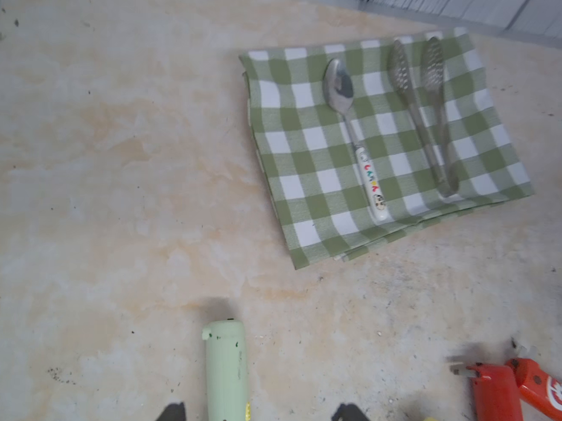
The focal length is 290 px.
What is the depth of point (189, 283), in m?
0.28
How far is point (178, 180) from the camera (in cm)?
29.6
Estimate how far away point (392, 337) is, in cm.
30.3
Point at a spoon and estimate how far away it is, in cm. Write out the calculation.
Pixel: (339, 91)
Opposite edges: (330, 61), (375, 222)
Apparent span = sqrt((375 - 330)^2 + (222 - 61)^2) = 167 px
Actual span: about 17.8 cm
Distance from the camera = focal length * actual span / apparent span = 290 * 17.8 / 167 = 30.9 cm
